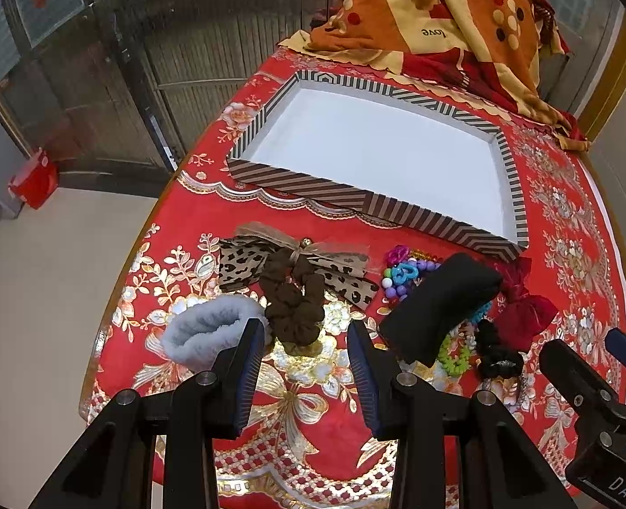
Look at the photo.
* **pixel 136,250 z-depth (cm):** 24.1
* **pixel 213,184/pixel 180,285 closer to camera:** pixel 180,285
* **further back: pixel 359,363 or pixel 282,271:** pixel 282,271
